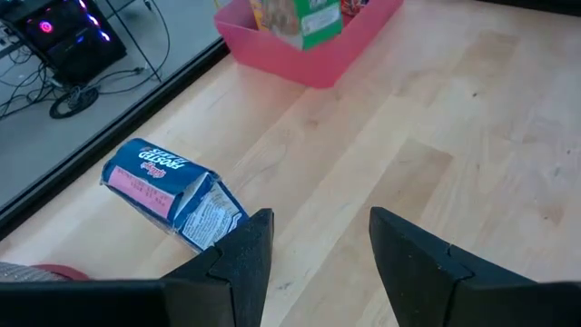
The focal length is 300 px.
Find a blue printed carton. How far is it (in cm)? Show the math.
Pixel: (176, 191)
Edges: (155, 222), (195, 163)
Span in pixels = √((195 - 155)² + (222 - 163)²) = 71 px
Actual span ≈ 4.2 cm
Distance = focal length · actual span / span in pixels = 300 · 4.2 / 71 = 17.7 cm
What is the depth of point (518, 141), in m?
0.284
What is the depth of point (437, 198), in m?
0.264
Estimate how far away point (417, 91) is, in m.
0.342
